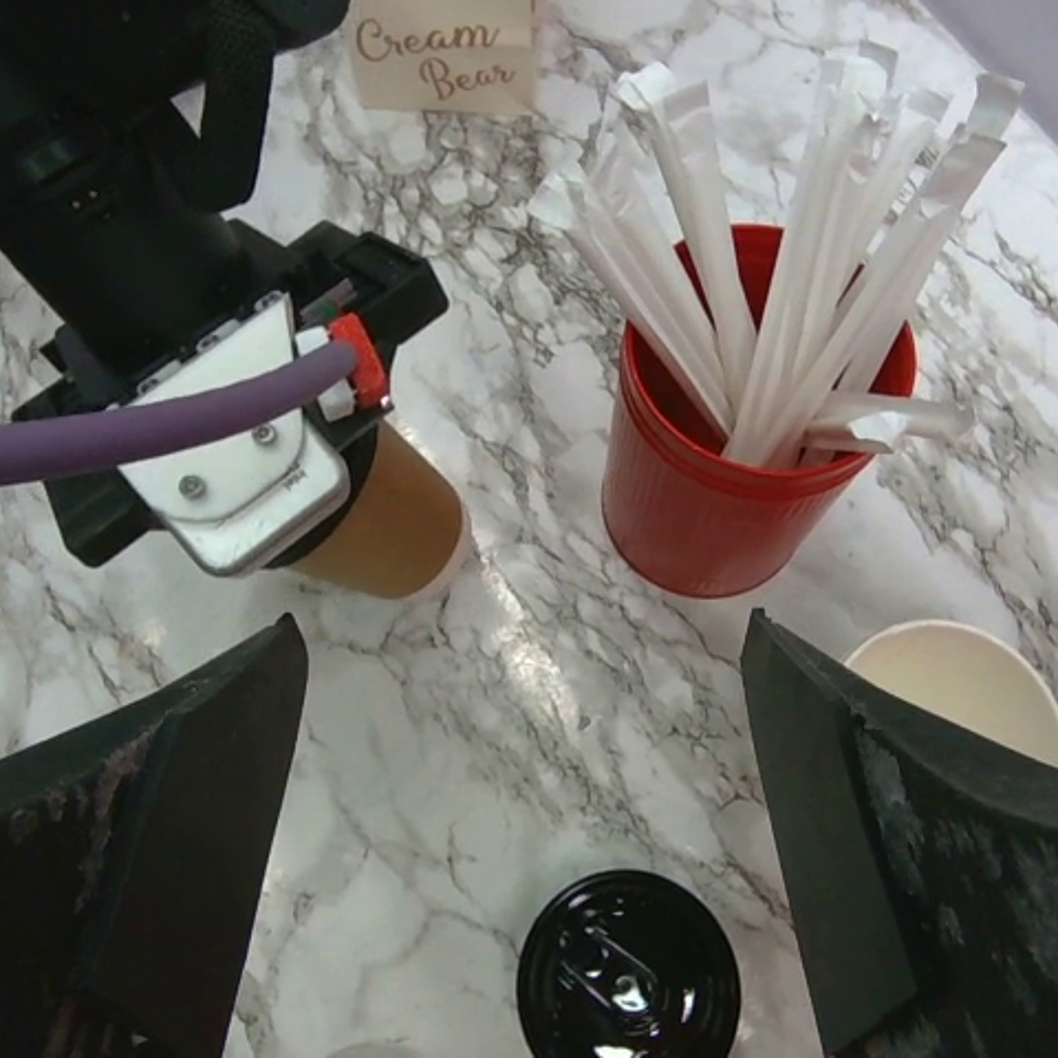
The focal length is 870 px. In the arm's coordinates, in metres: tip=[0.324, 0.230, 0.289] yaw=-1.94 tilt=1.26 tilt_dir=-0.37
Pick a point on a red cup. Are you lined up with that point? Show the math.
Red cup: pixel (706, 527)
Going straight down, the gripper lands at: (533, 798)
Offset right in the image: about 0.070 m
Offset up in the image: about 0.094 m
Image right, in the arm's axes = (cos(yaw), sin(yaw)) = (cos(-1.94), sin(-1.94)) = (-0.361, -0.933)
Image up, in the arm's axes = (-sin(yaw), cos(yaw)) = (0.933, -0.361)
Move = offset right * image right + offset up * image up = 0.070 * (-0.361, -0.933) + 0.094 * (0.933, -0.361) = (0.062, -0.099) m
Target = tip + move = (0.324, 0.230) + (0.062, -0.099) = (0.386, 0.131) m
Distance to move = sqrt(0.062^2 + (-0.099)^2) = 0.117 m
Lined up (within 0.02 m)? 0.117 >= 0.02, so no
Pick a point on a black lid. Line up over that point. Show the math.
Black lid: pixel (627, 970)
Going straight down, the gripper lands at: (533, 798)
Offset right in the image: about 0.039 m
Offset up in the image: about -0.072 m
Image right, in the arm's axes = (cos(yaw), sin(yaw)) = (cos(-1.94), sin(-1.94)) = (-0.361, -0.933)
Image up, in the arm's axes = (-sin(yaw), cos(yaw)) = (0.933, -0.361)
Move = offset right * image right + offset up * image up = 0.039 * (-0.361, -0.933) + (-0.072) * (0.933, -0.361) = (-0.081, -0.010) m
Target = tip + move = (0.324, 0.230) + (-0.081, -0.010) = (0.243, 0.220) m
Distance to move = sqrt((-0.081)^2 + (-0.010)^2) = 0.082 m
Lined up already (within 0.02 m)? 0.082 >= 0.02, so no
